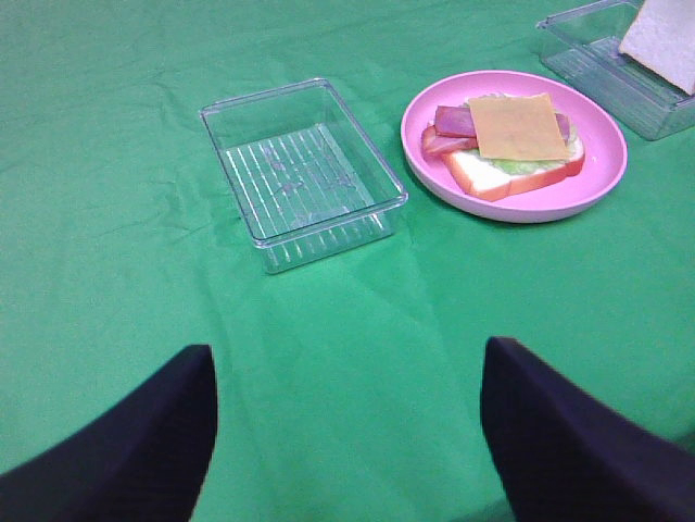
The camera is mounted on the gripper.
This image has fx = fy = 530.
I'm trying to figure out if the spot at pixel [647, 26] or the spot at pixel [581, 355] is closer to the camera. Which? Going with the spot at pixel [581, 355].
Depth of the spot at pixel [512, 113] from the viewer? It's roughly 53.2 centimeters from the lens.
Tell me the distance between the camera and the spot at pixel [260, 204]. I'd say 49.7 centimeters.
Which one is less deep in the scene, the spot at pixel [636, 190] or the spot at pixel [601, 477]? The spot at pixel [601, 477] is in front.
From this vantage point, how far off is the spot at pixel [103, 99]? That's 60.8 centimeters.
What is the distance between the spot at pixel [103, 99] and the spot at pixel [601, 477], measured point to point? About 64.6 centimeters, straight-line.
